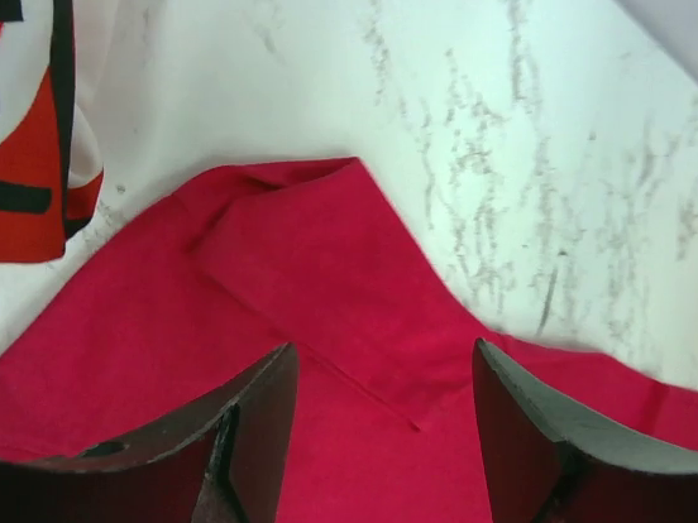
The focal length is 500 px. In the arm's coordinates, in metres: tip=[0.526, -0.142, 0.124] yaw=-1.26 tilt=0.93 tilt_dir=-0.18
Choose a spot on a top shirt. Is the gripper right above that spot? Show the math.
Top shirt: at (263, 255)
Where the gripper would land: (273, 318)
Offset right in the picture ≈ -0.005 m
Offset up in the picture ≈ 0.029 m
Picture right, in the arm's axes = (cos(yaw), sin(yaw)) = (cos(-1.26), sin(-1.26)) = (0.306, -0.952)
Picture up, in the arm's axes = (-sin(yaw), cos(yaw)) = (0.952, 0.306)
Move = offset right × picture right + offset up × picture up = -0.005 × (0.306, -0.952) + 0.029 × (0.952, 0.306) = (0.026, 0.014) m
Target = tip + move = (0.526, -0.142) + (0.026, 0.014) = (0.552, -0.128) m
Length of the move = √(0.026² + 0.014²) = 0.030 m
Lined up (within 0.02 m)? 0.030 ≥ 0.02, so no
